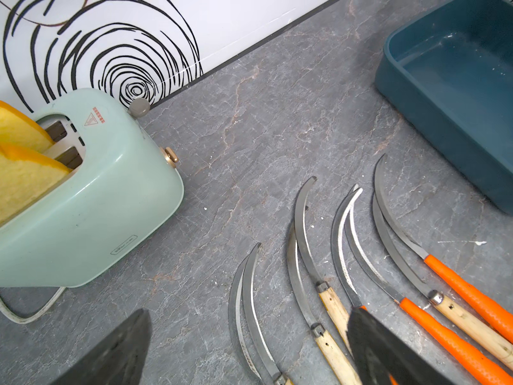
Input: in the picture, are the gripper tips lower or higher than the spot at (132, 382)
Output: higher
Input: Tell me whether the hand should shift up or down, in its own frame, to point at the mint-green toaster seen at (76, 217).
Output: down
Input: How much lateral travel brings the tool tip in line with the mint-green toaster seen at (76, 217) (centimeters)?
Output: 17.5 centimeters to the left
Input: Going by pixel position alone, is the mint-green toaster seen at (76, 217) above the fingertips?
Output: yes
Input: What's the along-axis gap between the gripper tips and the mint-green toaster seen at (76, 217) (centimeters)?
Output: ~12.2 centimeters
